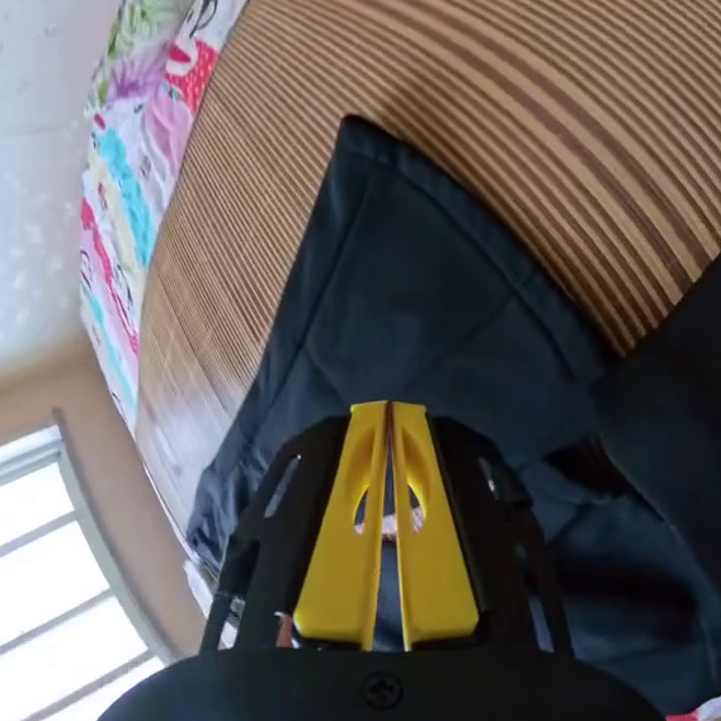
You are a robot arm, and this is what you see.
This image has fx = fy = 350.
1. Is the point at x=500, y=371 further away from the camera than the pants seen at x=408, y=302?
No.
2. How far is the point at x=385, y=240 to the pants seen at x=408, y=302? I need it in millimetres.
It's about 48 mm.
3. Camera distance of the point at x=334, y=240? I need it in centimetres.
Looks like 27.8 cm.
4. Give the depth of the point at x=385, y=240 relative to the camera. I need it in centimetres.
About 25.1 cm from the camera.
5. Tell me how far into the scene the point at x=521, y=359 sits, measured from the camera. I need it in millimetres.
The camera is 205 mm from the point at x=521, y=359.
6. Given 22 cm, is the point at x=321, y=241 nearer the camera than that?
No.
